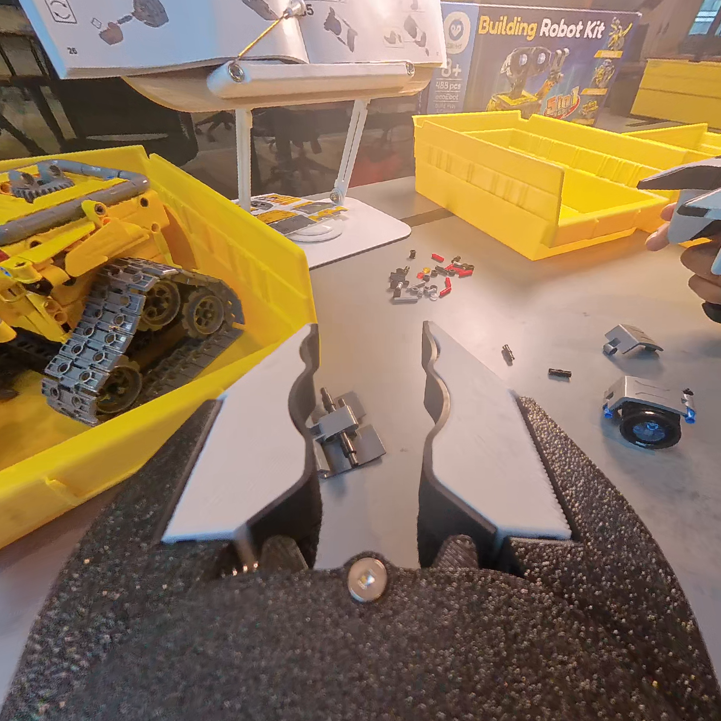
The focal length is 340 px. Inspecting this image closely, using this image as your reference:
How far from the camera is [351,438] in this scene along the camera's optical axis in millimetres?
221

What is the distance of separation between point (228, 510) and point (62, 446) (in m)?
0.145

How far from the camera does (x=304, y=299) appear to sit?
20.5 centimetres

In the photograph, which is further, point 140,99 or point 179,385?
point 140,99

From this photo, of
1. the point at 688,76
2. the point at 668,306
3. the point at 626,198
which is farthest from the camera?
the point at 688,76

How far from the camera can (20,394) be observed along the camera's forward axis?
246mm

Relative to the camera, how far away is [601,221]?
373 millimetres

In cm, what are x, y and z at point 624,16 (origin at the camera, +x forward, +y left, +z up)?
(49.7, -39.7, 51.3)

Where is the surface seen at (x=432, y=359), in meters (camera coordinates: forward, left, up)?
(0.118, -0.025, 0.000)

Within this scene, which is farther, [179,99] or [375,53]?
[375,53]

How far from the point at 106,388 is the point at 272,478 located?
0.195m

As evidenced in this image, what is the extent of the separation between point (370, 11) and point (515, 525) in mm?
445

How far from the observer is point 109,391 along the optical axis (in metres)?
0.216

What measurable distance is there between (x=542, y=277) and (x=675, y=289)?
143mm

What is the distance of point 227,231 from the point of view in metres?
0.256

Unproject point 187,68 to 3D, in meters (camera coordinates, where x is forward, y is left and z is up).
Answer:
(0.252, 0.122, 0.207)

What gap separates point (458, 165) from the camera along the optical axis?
451 millimetres

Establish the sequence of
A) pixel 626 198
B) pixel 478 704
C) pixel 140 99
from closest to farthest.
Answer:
pixel 478 704
pixel 626 198
pixel 140 99

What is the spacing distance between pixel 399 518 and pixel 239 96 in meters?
0.331

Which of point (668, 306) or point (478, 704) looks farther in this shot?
point (668, 306)

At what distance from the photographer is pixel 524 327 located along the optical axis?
309 millimetres

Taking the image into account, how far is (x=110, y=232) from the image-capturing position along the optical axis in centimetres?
19.2

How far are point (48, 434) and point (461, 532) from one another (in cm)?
26.2
